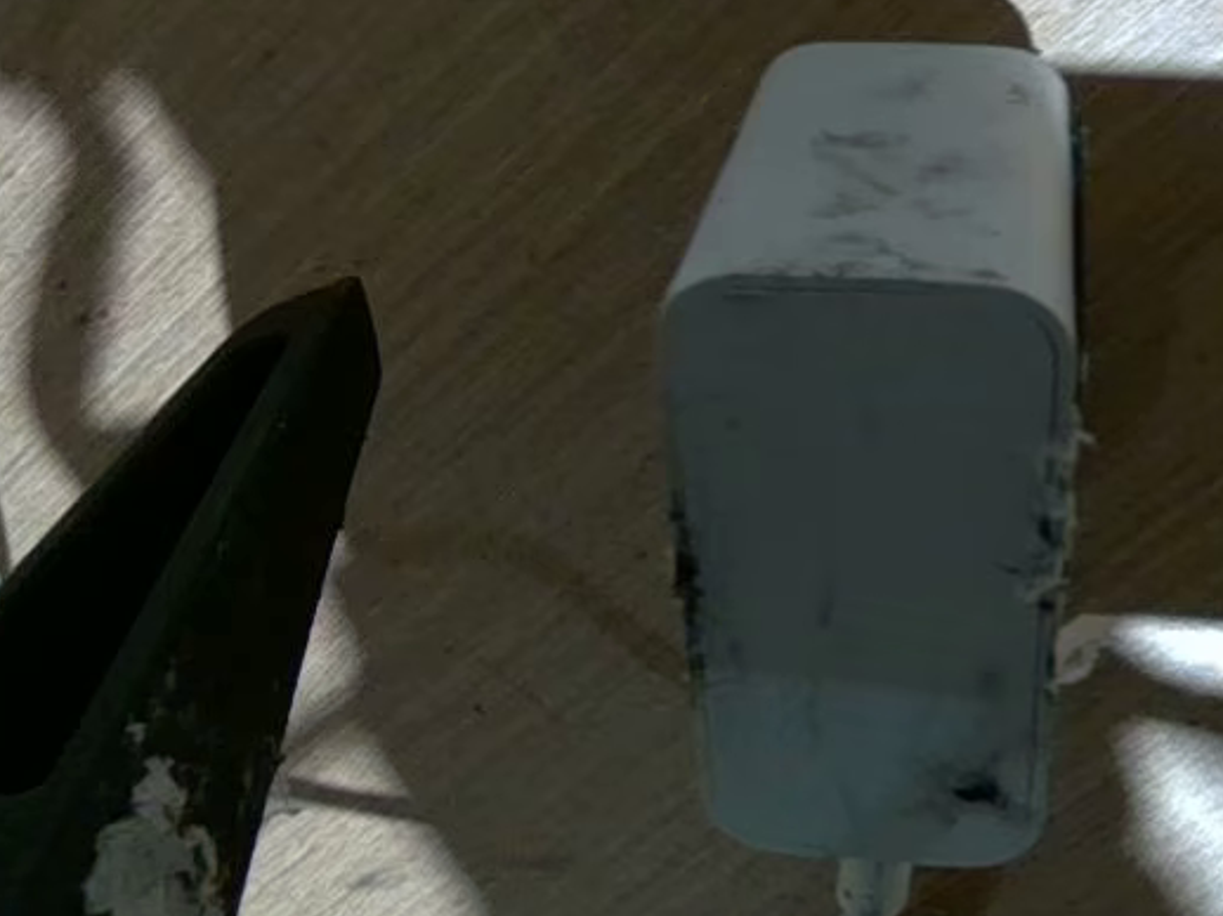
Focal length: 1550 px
Input: What is the longest measurement of the white cube adapter @ [872, 485]?
Output: 6cm
Input: How wide is the white cube adapter @ [872, 485] where the fingers would close on it?
Output: 3cm
Input: distance camera the white cube adapter @ [872, 485]
Output: 10cm
